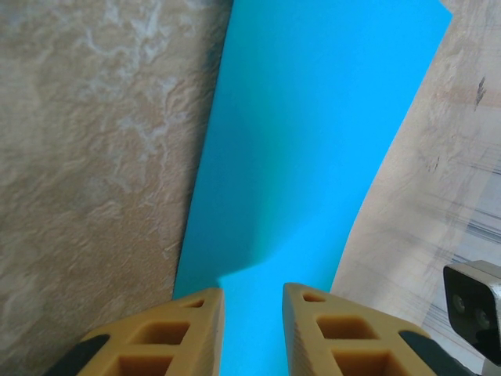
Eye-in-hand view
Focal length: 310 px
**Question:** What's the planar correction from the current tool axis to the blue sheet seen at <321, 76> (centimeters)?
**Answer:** The gripper should go 2.0 cm to the right and 6.2 cm up.

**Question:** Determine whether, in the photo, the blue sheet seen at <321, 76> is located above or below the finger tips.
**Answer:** The blue sheet seen at <321, 76> appears above the finger tips in the photo.

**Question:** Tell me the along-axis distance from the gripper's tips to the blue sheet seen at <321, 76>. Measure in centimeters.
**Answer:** About 2.2 cm, forward only.

